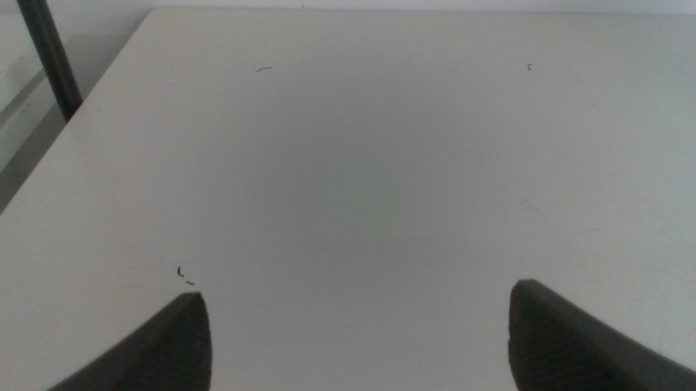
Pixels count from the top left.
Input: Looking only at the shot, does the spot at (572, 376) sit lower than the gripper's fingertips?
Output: Yes.
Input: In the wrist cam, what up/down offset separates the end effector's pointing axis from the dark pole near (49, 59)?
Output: Up: 3.4 cm.
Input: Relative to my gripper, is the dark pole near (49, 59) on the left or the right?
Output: Left.
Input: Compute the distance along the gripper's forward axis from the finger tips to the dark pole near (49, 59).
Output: Approx. 29.8 cm.
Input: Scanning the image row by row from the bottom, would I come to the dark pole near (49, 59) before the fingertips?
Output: No.
